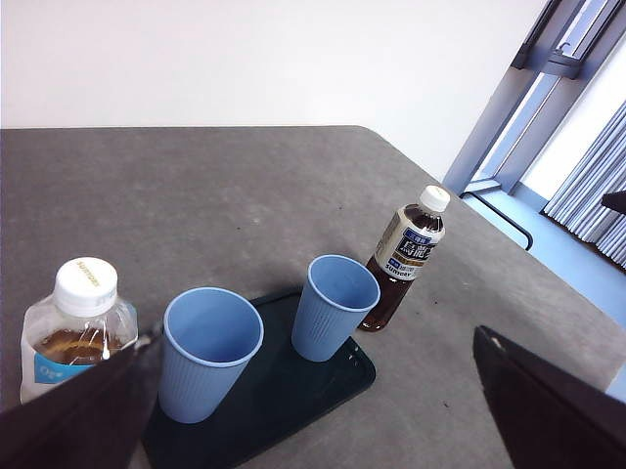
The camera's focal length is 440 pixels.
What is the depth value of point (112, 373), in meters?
about 0.10m

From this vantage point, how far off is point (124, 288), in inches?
about 20in

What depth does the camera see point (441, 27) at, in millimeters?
about 1146mm

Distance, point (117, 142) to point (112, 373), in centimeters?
about 72cm

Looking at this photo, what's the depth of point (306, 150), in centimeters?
about 97cm

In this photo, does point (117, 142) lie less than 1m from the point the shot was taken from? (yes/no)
yes

